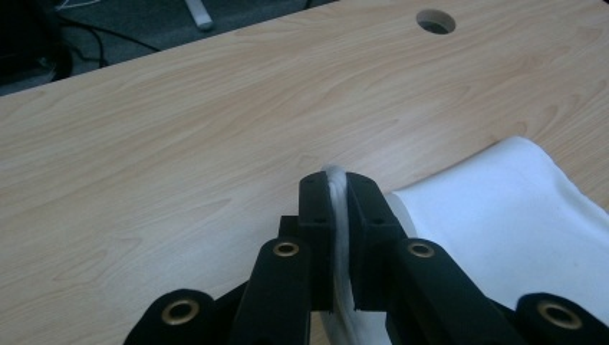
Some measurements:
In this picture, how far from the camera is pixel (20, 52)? 45.7 in
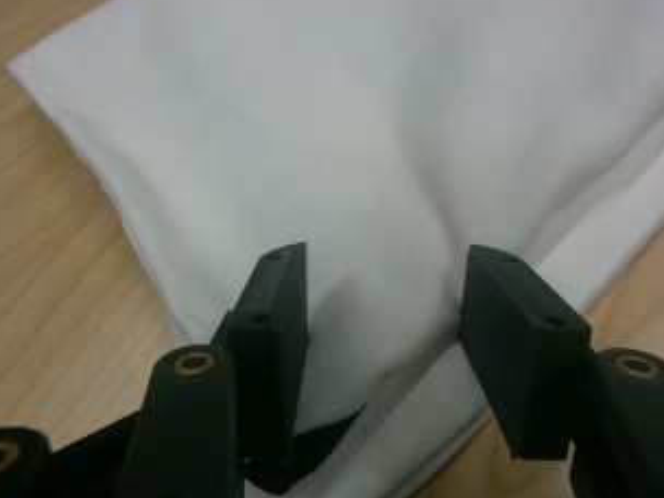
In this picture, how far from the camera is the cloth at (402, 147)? 5.0 in
